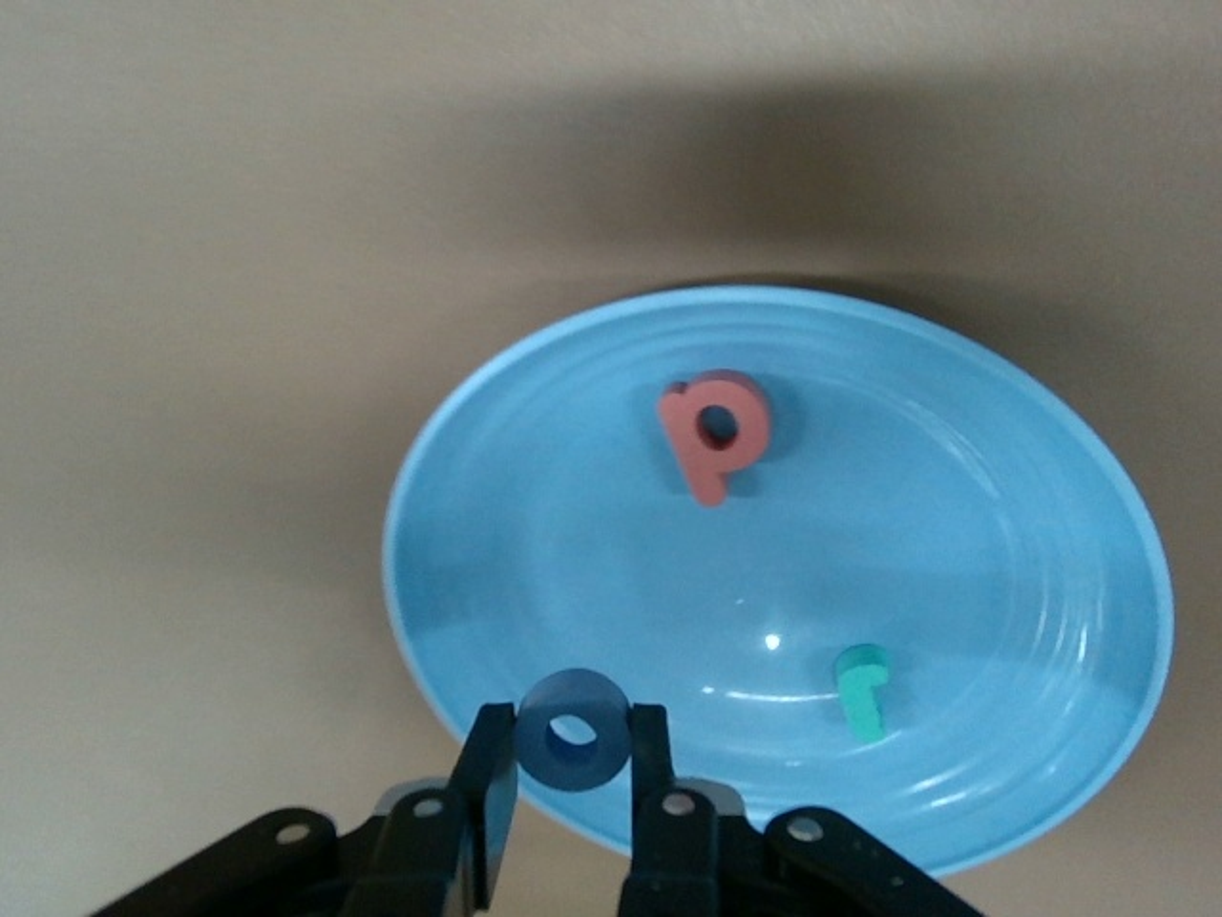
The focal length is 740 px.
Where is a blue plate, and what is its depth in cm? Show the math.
Location: (930, 511)
Edges: (415, 446), (1168, 666)
Size in the image = √((1168 - 415)² + (666 - 446)²) = 784 px
Physical size ≈ 18.3 cm
Distance from the camera = focal length × physical size / size in the image = 740 × 18.3 / 784 = 17.3 cm
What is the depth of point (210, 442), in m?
0.227
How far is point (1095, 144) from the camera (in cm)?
14.4
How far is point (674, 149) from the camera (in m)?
0.160
